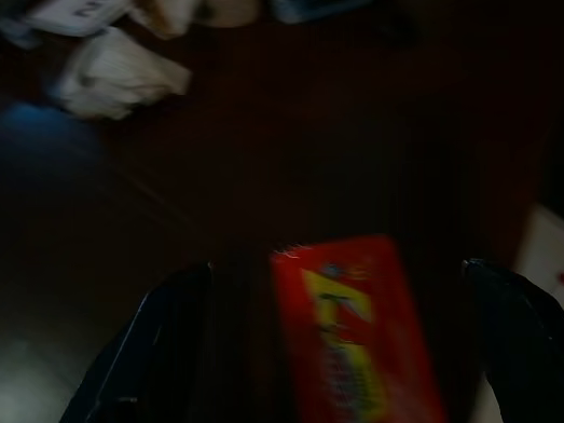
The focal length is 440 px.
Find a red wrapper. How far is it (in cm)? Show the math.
Pixel: (360, 357)
Opposite edges: (293, 376), (426, 350)
Apparent size = sqrt((426 - 293)**2 + (376 - 350)**2) = 136 px
Physical size ~ 3.2 cm
Depth = focal length * physical size / apparent size = 440 * 3.2 / 136 = 10.4 cm
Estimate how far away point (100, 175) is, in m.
0.15
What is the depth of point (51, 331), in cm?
12.1
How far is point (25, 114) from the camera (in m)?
0.18
